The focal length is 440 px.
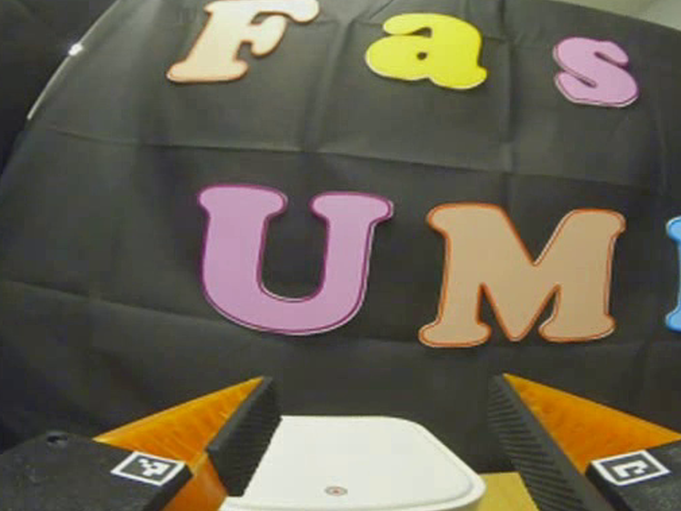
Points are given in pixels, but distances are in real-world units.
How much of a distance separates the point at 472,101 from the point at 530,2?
0.367m

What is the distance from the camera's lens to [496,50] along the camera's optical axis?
70.4cm

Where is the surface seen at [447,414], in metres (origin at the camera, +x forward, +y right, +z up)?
(0.648, 0.168, -0.306)

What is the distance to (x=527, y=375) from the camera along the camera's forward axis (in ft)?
2.098

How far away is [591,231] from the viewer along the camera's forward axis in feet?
2.080

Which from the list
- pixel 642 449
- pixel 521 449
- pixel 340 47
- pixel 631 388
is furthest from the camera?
pixel 340 47

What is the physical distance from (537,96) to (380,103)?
30.1cm

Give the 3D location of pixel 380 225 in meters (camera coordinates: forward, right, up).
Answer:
(0.675, 0.065, 0.053)

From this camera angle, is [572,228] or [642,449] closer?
[642,449]

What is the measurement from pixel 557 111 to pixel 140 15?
95.2cm

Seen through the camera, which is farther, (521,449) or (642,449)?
(521,449)

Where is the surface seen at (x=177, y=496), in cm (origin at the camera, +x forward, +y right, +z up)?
(7.5, -3.7, -6.1)

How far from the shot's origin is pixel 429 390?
2.141 feet

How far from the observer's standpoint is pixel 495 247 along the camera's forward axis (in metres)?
0.653

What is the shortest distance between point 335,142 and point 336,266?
9.45 inches

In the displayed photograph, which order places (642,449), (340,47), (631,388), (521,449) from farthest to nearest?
1. (340,47)
2. (631,388)
3. (521,449)
4. (642,449)

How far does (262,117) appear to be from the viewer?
71.7 centimetres

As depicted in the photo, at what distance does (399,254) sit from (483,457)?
43.7 centimetres

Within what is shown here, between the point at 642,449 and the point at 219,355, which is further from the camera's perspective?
the point at 219,355

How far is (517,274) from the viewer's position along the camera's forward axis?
25.45 inches

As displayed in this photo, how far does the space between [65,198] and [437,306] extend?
725 millimetres

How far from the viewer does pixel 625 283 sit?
0.623 metres

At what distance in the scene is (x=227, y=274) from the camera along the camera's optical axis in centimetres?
68.5
